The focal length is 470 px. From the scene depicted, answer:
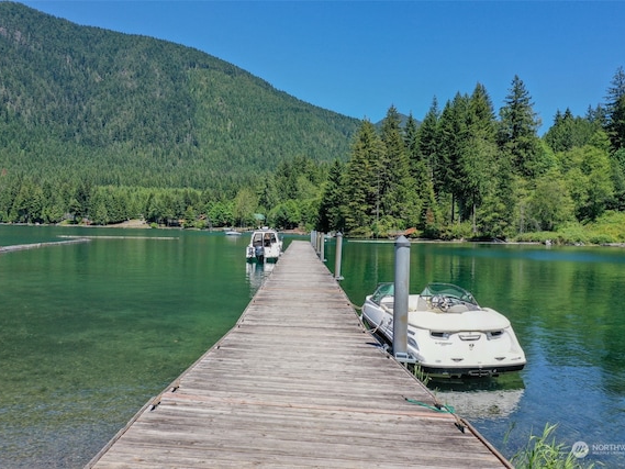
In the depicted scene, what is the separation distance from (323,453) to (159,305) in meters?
18.0

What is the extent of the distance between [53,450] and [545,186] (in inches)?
3191

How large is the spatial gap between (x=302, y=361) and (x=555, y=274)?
3158 cm

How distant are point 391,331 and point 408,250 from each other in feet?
13.0

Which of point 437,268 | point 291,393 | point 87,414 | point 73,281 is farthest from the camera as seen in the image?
point 437,268

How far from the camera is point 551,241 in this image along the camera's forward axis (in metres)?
73.8

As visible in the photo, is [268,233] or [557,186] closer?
[268,233]

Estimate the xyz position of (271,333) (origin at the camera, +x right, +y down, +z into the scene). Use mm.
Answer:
(-992, 2408, 11504)

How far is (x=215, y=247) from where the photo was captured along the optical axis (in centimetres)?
6453

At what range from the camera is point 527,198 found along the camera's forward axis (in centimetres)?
7641

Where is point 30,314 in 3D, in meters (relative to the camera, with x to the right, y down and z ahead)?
(-11.48, 3.26, 19.00)

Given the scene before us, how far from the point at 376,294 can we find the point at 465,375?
18.8ft

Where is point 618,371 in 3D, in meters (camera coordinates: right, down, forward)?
(8.16, 3.66, 12.79)

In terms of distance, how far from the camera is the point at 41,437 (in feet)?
26.5

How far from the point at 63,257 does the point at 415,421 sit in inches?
1846

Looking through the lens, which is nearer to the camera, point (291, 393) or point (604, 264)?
point (291, 393)

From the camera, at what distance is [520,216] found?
7708 centimetres

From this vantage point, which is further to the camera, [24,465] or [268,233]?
[268,233]

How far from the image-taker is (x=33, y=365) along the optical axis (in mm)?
12230

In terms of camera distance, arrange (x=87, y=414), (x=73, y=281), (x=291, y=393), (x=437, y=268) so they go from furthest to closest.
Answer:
1. (x=437, y=268)
2. (x=73, y=281)
3. (x=87, y=414)
4. (x=291, y=393)

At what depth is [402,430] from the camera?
229 inches

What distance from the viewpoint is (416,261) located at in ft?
140

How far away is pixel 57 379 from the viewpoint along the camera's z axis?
11.1m
